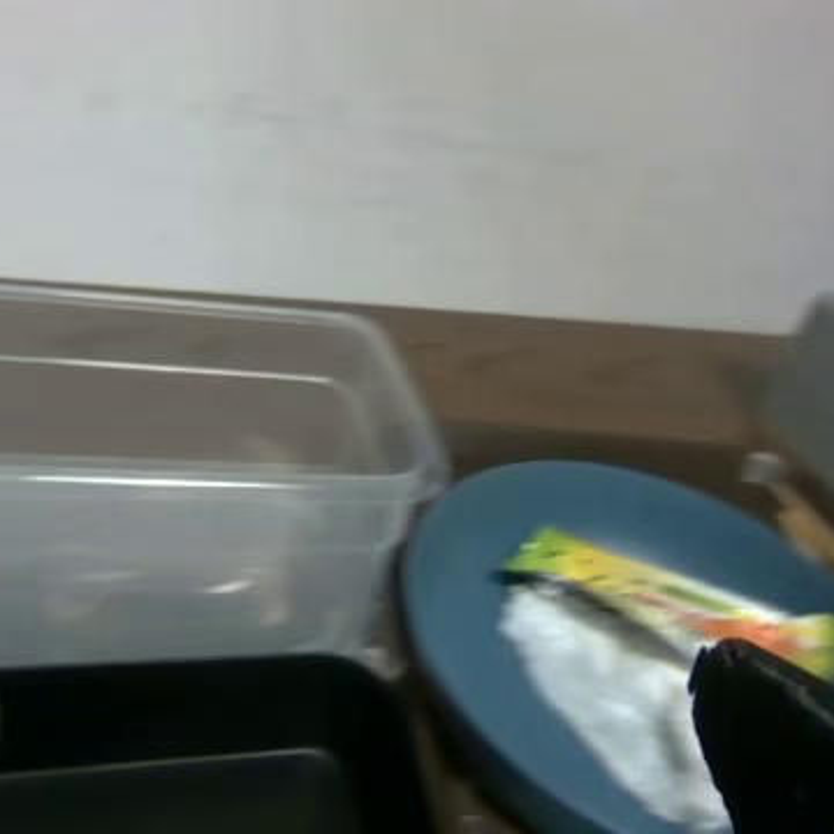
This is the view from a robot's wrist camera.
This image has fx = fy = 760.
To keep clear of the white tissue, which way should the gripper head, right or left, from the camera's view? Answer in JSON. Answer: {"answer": "left"}
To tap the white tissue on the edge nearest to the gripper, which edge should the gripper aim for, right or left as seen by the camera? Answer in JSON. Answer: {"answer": "left"}
